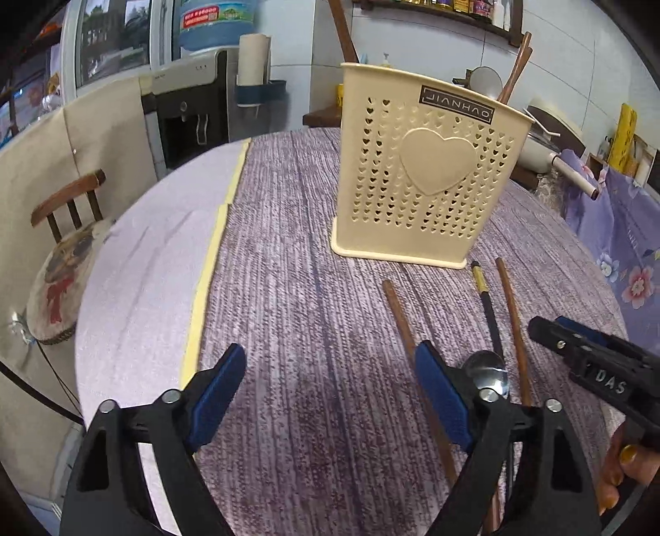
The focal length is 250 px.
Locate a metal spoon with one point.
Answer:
[488,375]

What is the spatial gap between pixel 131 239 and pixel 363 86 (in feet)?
0.875

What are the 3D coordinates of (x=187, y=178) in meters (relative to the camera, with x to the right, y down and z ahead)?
(-0.213, -0.146, 0.312)

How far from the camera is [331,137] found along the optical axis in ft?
1.555

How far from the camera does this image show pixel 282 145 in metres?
0.412

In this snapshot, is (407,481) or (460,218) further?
(460,218)

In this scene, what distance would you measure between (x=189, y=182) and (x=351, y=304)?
0.296 m

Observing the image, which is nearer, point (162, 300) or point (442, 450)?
point (442, 450)

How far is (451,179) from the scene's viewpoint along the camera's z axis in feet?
0.507

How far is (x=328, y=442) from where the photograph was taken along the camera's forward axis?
11.5 cm

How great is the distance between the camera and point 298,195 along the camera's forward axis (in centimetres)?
28.4

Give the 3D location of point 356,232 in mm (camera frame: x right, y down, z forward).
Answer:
(20, -36, 202)

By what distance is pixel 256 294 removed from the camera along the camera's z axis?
182 millimetres

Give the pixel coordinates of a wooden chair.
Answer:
[63, 264]

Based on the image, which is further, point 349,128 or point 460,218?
point 460,218

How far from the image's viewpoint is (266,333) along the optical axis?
0.159 meters

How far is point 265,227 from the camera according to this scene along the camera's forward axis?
0.239 metres

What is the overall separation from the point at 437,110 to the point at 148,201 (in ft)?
1.140

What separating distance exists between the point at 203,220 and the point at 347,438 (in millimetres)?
239

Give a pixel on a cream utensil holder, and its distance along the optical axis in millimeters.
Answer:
(429, 180), 158 millimeters
